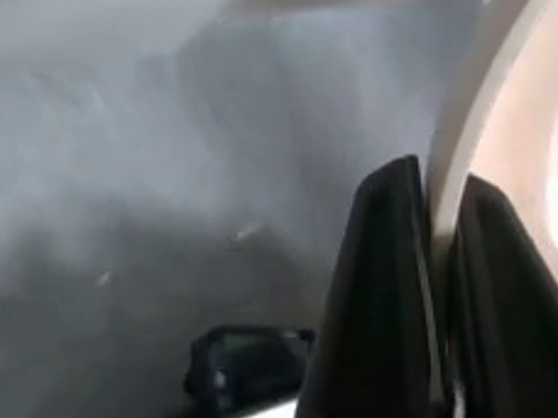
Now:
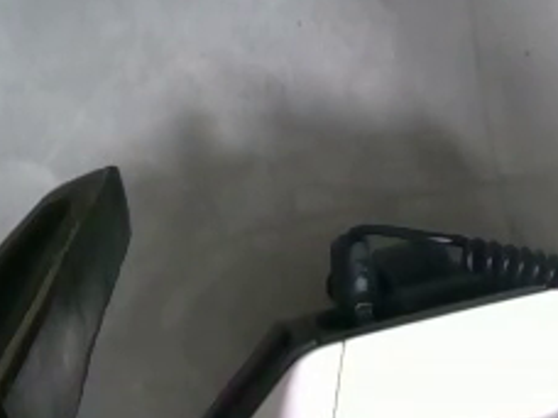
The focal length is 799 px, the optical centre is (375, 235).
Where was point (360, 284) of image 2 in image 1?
[220, 380]
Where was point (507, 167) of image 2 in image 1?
[334, 267]
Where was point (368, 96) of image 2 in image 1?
[204, 209]
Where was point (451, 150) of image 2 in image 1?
[283, 254]
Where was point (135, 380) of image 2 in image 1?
out of view
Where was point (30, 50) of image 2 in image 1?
out of view
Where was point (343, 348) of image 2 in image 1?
out of view
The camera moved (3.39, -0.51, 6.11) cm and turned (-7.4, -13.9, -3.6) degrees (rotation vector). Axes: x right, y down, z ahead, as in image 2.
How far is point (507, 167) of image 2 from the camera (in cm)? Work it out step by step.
In image 1: (334, 267)
Lens distortion: small
Without the rotation = (334, 267) rotated by (7.4, 13.9, 3.6) degrees = (531, 166)
Parallax in x = 531 - 507 = 24 px
Pixels from centre = 531 - 375 = 156 px
Depth = (focal length * move right - pixels from centre * move ahead) / parallax = (799 * 3.39 - 156 * 6.11) / 24 = (2708.61 - 953.16) / 24 = 1755.45 / 24 = 73.1 cm
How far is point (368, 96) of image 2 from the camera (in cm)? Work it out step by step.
In image 1: (204, 209)
Lens distortion: small
Without the rotation = (204, 209) rotated by (7.4, 13.9, 3.6) degrees = (405, 101)
Parallax in x = 405 - 368 = 37 px
Pixels from centre = 405 - 375 = 30 px
Depth = (focal length * move right - pixels from centre * move ahead) / parallax = (799 * 3.39 - 30 * 6.11) / 37 = (2708.61 - 183.3) / 37 = 2525.31 / 37 = 68.3 cm
